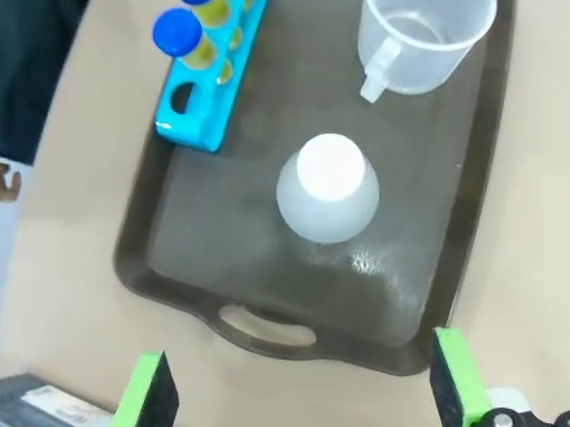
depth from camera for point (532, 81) I'd estimate 398 mm.
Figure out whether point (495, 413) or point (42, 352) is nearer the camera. It looks like point (495, 413) is nearer.
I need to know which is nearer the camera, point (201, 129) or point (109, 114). Point (201, 129), it seems.
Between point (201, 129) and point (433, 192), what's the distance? I get 201 mm.
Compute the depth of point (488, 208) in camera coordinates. About 395 mm.
